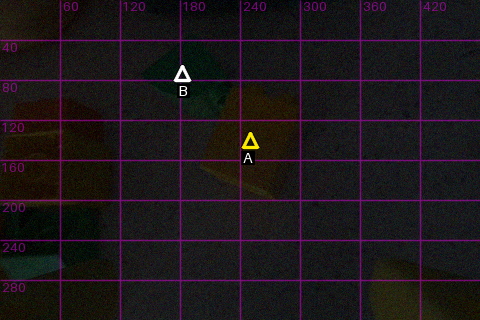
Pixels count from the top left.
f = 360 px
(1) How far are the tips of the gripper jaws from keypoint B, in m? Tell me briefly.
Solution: Keypoint B sits 0.100 meters from the gripper's fingertips.
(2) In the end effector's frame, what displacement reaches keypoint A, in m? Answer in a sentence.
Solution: Along the gripper's own axes, keypoint A is offset from the fingertips by 0.004 meters to the right, 0.007 meters up and 0.067 meters forward.
